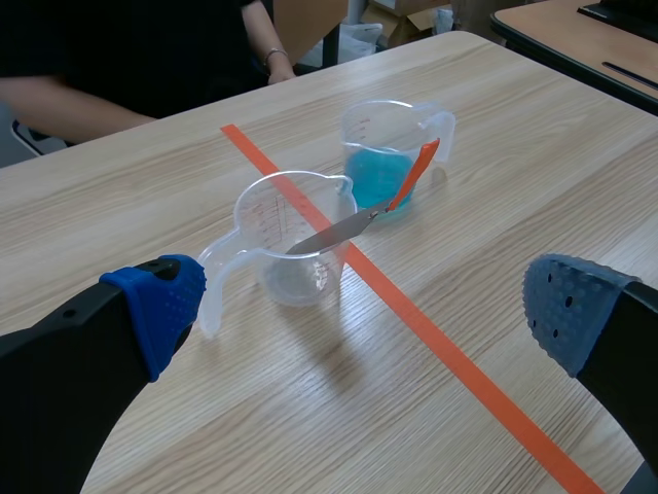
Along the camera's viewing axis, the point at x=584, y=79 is 68.9 cm out.
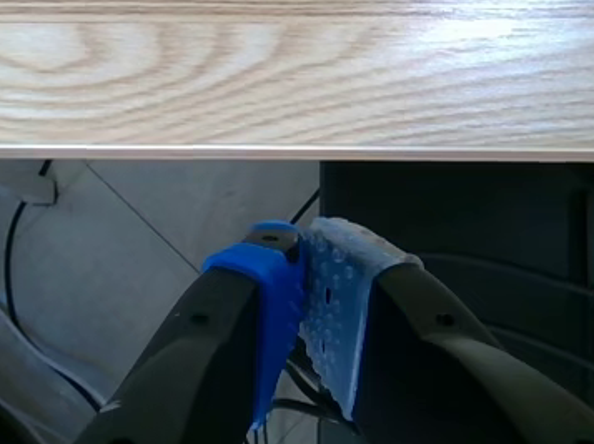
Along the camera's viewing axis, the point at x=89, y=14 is 17.6 cm out.
